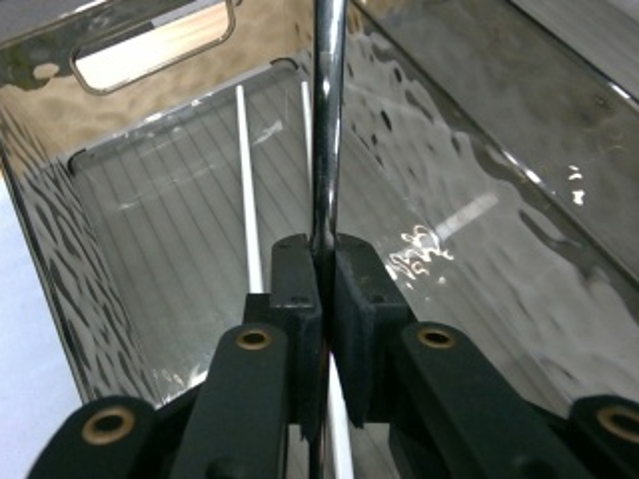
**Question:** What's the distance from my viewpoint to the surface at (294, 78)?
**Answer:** 10.3 in

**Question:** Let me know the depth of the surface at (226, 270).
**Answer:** 8.1 in

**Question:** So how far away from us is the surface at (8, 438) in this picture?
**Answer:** 6.8 in

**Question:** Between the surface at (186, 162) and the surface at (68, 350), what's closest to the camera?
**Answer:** the surface at (68, 350)

